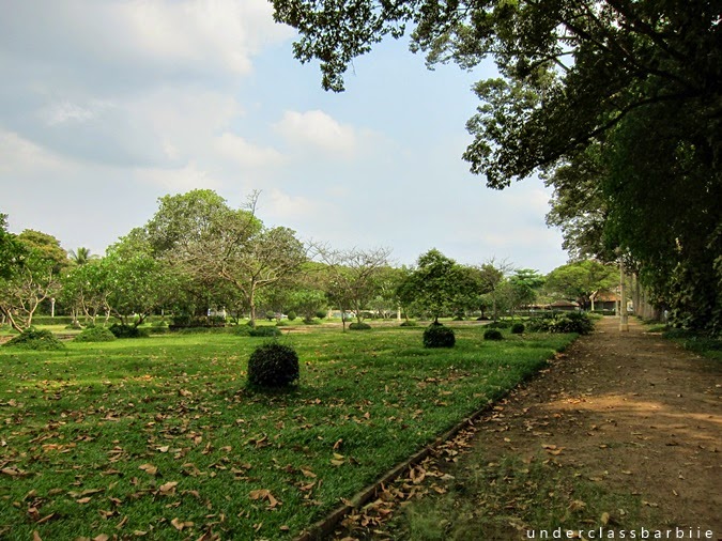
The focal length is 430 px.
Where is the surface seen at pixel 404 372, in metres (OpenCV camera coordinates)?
(0.95, 2.22, 9.34)

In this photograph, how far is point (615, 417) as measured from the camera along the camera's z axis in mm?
6105

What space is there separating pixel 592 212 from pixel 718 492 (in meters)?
23.1

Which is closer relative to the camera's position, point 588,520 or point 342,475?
point 588,520

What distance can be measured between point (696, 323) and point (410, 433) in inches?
746

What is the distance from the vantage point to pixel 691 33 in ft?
17.4

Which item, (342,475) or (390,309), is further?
(390,309)

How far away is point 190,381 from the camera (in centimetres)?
867

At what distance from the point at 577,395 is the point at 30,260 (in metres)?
18.5

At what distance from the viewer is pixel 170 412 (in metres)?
6.04

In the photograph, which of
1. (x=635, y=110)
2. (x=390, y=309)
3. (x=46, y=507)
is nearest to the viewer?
(x=46, y=507)

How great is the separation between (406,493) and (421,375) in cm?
534

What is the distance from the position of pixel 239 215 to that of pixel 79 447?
2967 centimetres

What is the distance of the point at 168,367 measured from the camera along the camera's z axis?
10.5 m

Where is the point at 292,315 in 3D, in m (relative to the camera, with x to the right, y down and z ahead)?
(-8.13, 5.40, 51.00)

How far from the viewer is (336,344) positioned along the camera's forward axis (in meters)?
16.2

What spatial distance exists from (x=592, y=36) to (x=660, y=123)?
1.96 m

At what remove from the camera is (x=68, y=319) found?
47438mm

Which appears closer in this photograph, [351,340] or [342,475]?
[342,475]

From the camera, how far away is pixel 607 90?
24.3 feet

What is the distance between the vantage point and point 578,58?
7.49 metres

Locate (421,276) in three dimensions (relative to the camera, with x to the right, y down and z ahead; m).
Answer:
(3.03, 0.29, 21.38)

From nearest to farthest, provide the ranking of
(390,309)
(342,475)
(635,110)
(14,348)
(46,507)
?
(46,507), (342,475), (635,110), (14,348), (390,309)
